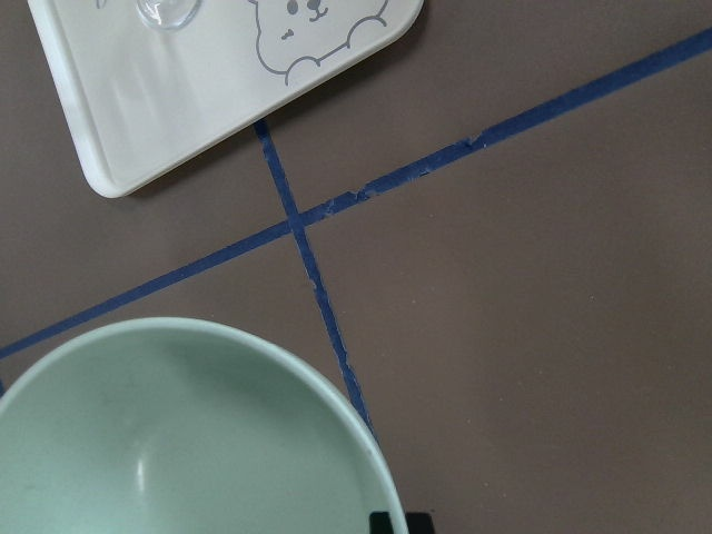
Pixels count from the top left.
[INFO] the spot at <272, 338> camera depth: 38.1 cm.
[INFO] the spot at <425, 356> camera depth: 33.2 cm.
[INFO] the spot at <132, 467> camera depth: 18.8 cm.
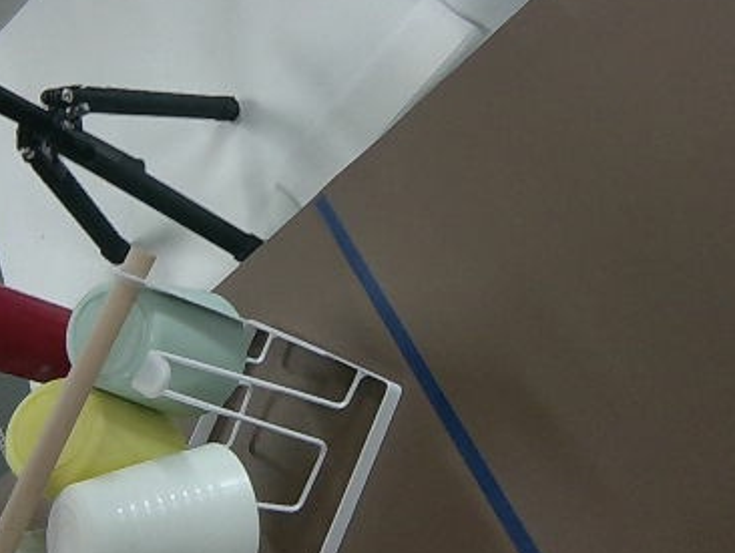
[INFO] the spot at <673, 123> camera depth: 51.2 cm.
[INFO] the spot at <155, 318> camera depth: 47.2 cm.
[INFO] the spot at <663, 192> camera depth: 50.4 cm.
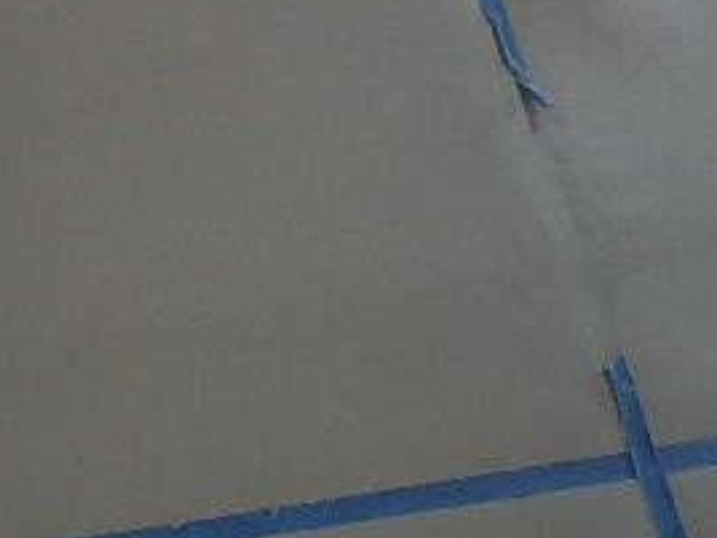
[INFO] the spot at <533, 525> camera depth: 43.0 cm.
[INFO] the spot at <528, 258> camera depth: 48.1 cm.
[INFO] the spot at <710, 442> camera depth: 45.4 cm.
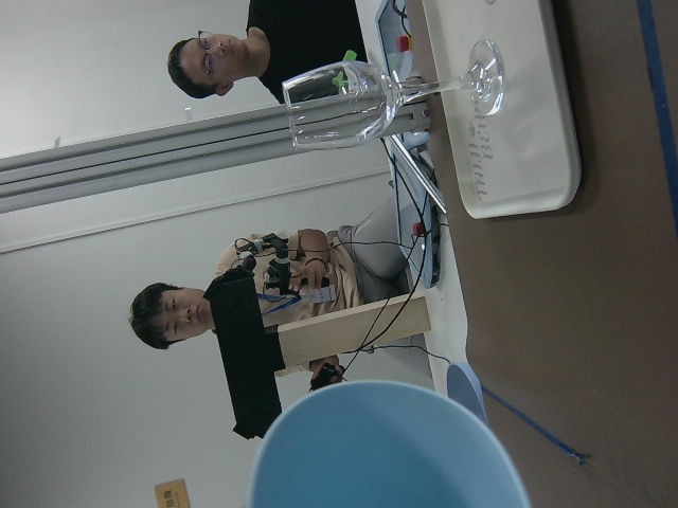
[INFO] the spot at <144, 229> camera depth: 242.8 cm.
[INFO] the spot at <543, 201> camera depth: 40.9 cm.
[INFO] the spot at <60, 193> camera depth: 58.9 cm.
